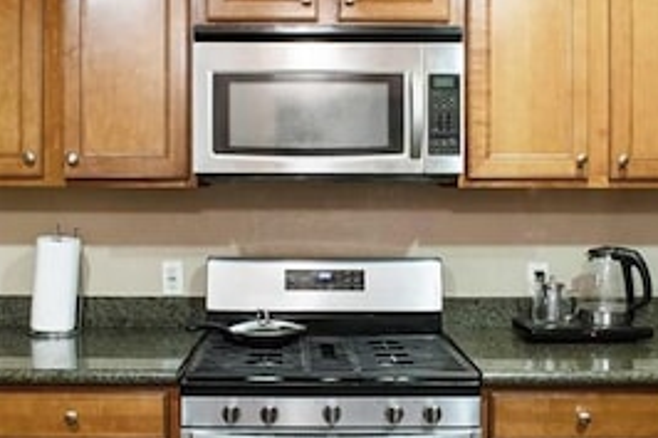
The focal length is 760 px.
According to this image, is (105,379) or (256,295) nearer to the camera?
(105,379)

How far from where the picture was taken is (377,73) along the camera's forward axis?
2.24 m

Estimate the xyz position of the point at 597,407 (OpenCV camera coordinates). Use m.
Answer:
(0.71, 0.49, 2.04)

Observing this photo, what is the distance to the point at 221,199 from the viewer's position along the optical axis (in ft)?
8.63

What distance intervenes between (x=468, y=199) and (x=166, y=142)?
41.4 inches

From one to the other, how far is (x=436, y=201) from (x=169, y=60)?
1.02m

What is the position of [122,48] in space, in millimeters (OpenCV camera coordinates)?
(-623, -518, 2282)

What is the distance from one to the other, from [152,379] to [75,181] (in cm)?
69

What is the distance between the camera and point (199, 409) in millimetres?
1997

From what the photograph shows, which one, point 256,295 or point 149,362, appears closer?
point 149,362

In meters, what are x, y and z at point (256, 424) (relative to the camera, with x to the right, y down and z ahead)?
(-0.19, 0.52, 1.99)

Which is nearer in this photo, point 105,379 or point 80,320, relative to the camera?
point 105,379

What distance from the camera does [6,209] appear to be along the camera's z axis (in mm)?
2612

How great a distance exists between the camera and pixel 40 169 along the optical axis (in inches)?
91.4

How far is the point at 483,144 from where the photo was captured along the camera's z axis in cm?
231

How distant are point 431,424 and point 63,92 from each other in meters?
1.43

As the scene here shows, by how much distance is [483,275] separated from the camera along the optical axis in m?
2.65

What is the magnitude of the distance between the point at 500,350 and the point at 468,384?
31cm

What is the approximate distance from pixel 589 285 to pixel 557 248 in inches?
7.4

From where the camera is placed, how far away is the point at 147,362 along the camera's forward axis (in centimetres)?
209

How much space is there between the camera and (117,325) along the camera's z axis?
2584mm
